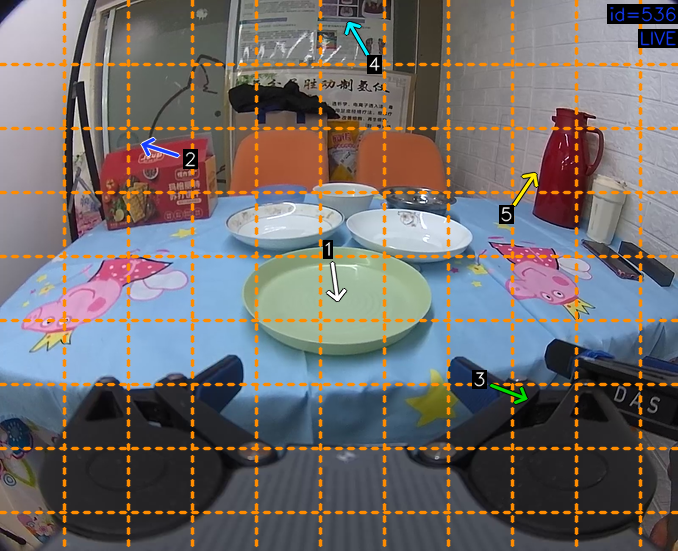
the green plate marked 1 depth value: 31.7 cm.
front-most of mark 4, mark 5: Mark 5.
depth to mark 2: 48.8 cm.
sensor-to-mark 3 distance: 7.9 cm.
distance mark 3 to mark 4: 173.3 cm.
